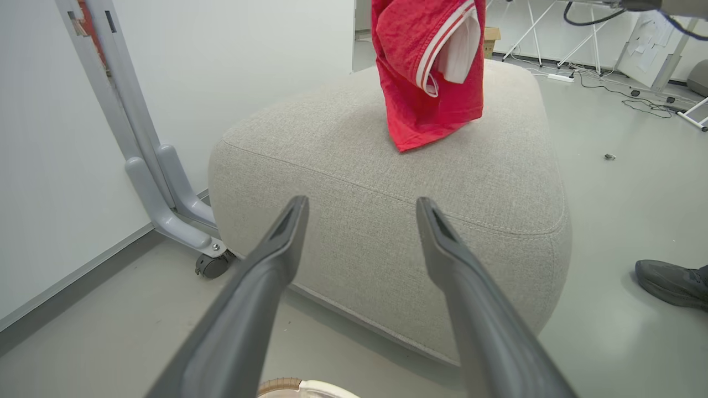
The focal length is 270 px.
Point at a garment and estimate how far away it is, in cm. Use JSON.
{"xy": [426, 31], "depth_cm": 29.5}
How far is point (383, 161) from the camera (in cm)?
35.3
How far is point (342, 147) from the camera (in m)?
0.38
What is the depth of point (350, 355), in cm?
47.6
